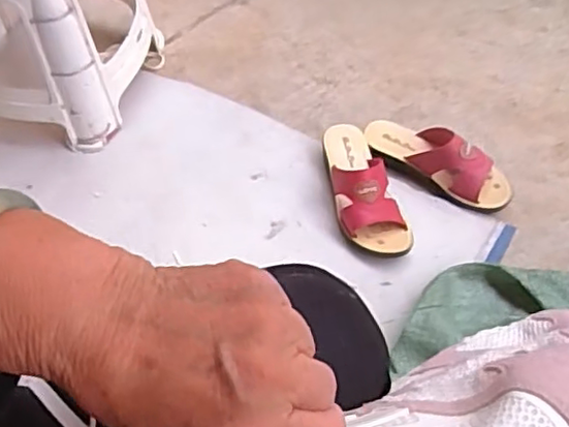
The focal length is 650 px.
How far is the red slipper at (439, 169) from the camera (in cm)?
94.8
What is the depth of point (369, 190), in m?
0.876
